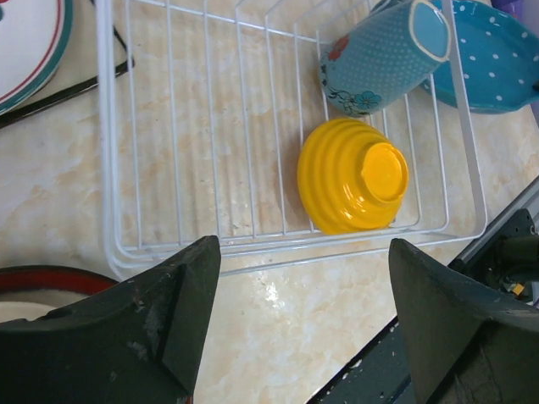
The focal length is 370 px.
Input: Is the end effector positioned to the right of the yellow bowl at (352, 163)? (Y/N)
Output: N
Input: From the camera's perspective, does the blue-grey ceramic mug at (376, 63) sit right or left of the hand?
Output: right
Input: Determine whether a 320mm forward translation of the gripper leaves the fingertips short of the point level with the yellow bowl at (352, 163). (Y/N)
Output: N
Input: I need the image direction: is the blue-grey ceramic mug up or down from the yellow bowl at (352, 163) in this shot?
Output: up
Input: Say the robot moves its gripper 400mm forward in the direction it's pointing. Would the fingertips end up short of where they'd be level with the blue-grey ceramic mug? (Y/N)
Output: N
